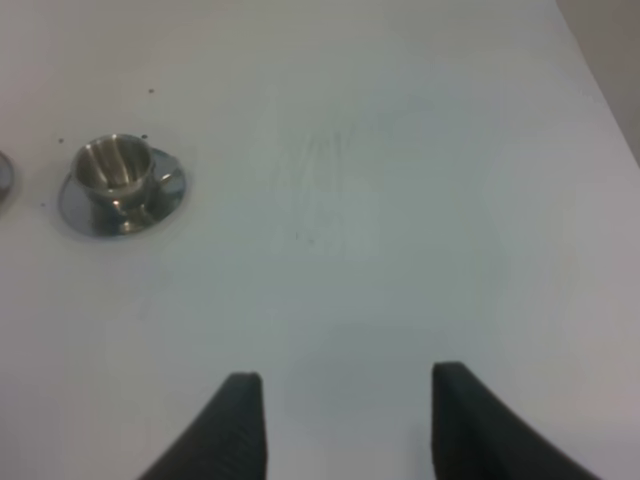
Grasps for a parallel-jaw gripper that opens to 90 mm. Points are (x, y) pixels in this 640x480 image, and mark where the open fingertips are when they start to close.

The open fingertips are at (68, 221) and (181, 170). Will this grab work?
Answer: Yes

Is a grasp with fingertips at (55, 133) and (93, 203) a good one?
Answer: No

